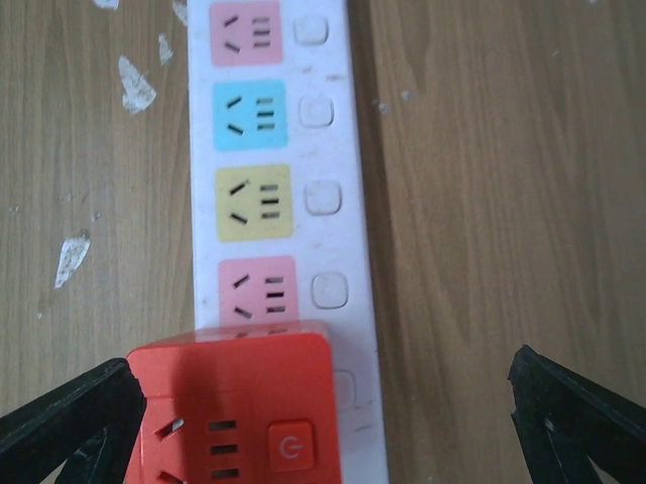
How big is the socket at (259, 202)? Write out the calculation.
True span: about 3.3 cm
Opposite edges: (216, 205), (291, 200)
Span in the image = sqrt((291 - 216)^2 + (205 - 200)^2) = 75 px
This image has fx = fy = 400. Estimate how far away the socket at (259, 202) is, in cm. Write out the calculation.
Distance from the camera = focal length * true span / span in the image = 400 * 3.3 / 75 = 17.6 cm
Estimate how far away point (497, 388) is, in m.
0.199
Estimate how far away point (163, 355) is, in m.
0.110
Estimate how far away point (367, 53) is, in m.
0.222
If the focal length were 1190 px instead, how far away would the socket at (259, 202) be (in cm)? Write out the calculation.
Distance from the camera = focal length * true span / span in the image = 1190 * 3.3 / 75 = 52.4 cm
